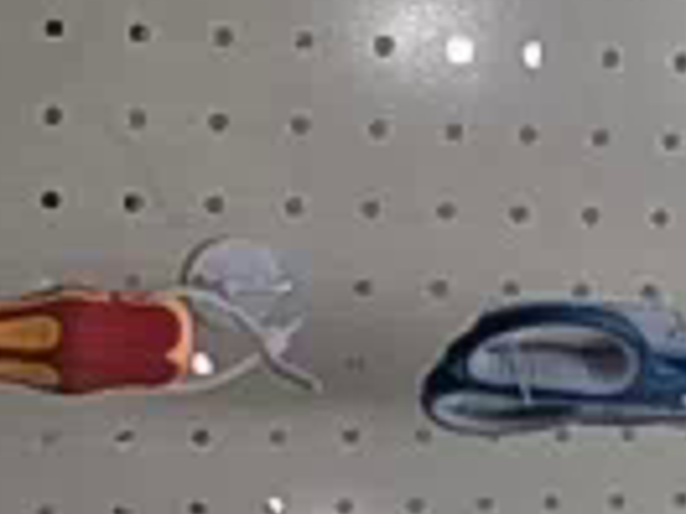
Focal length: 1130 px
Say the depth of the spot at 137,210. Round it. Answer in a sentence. It's roughly 40cm from the lens.
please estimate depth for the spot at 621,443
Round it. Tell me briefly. Depth: 47cm.
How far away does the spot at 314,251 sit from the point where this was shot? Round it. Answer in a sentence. It's about 42cm away.
